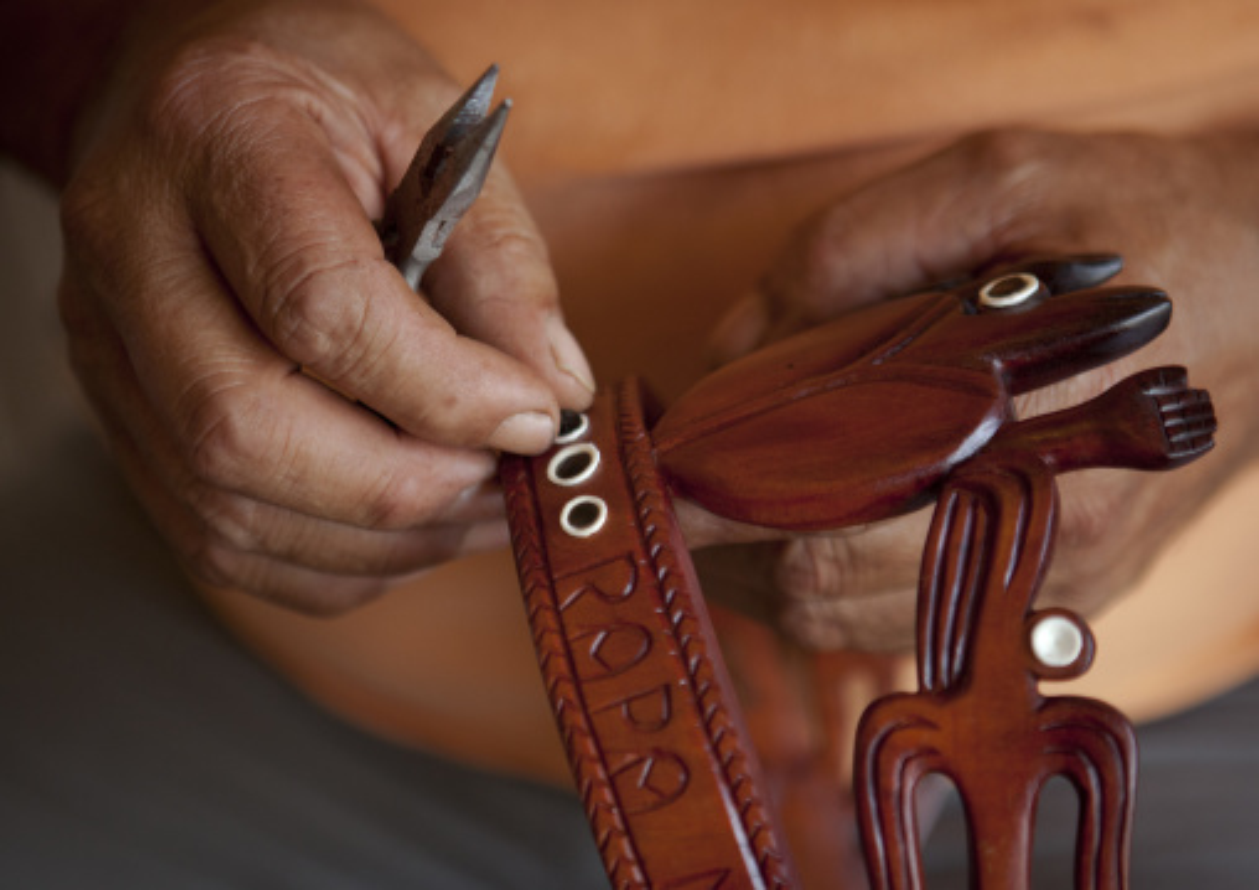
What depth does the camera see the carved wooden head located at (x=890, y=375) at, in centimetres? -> 43.0 cm
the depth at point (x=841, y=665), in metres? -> 0.560 m
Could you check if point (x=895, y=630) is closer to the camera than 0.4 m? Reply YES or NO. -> NO
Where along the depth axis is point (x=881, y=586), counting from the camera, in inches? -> 19.9 in
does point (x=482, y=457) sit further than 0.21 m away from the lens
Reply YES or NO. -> YES
